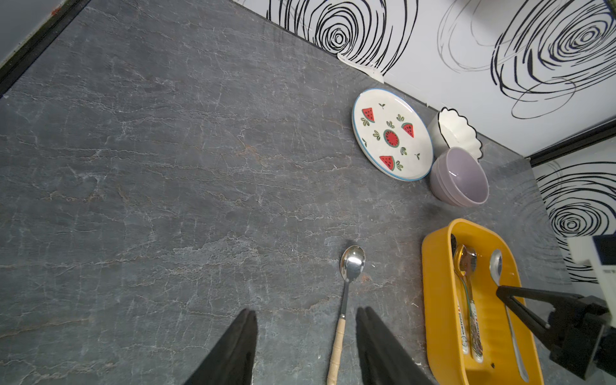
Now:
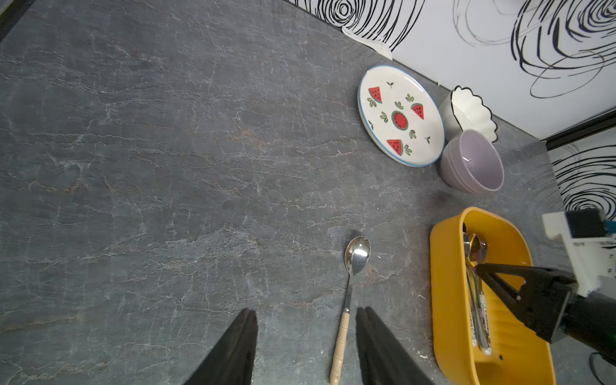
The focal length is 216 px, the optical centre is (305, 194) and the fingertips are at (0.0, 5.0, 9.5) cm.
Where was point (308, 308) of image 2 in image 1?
[306, 314]
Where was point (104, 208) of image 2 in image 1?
[118, 217]
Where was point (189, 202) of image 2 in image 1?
[195, 212]
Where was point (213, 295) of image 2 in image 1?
[216, 300]
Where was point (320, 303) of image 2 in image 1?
[317, 309]
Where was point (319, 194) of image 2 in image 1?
[316, 205]
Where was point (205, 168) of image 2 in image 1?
[211, 181]
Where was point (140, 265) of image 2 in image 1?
[149, 271]
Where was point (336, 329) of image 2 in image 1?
[332, 335]
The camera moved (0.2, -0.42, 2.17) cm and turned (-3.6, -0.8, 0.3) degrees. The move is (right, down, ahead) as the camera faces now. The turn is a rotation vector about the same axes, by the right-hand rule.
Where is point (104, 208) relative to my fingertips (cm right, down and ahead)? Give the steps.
Match in image 1: (118, 217)
Lens distortion: small
Corrected for the turn = (118, 217) rotated by (3.6, 0.8, -0.3) degrees = (124, 204)
Parallax in x = 124 - 104 = 20 px
Pixels from centre = 124 - 305 = -181 px
Depth = (focal length × move right - pixels from centre × move ahead) / parallax = (216 × 0.2 - (-181) × 2.17) / 20 = (43.2 - (-392.77)) / 20 = 435.97 / 20 = 21.8 cm
Right of the camera ≈ -20.4 cm
Down from the camera ≈ 1.3 cm
From the fingertips = (right, down, depth) - fingertips = (-20.4, 1.3, 21.8) - (0.0, 5.0, 9.5) = (-20.4, -3.7, 12.3) cm
Between the fingers? no
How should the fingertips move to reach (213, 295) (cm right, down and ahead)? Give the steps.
Match in image 1: (216, 300)
Lens distortion: small, but non-square pixels can throw off triangulation
Estimated depth ≈ 23.6 cm
Right of the camera ≈ -10.1 cm
Down from the camera ≈ 10.3 cm
From the fingertips = (right, down, depth) - fingertips = (-10.1, 10.3, 23.6) - (0.0, 5.0, 9.5) = (-10.1, 5.3, 14.1) cm
Between the fingers? no
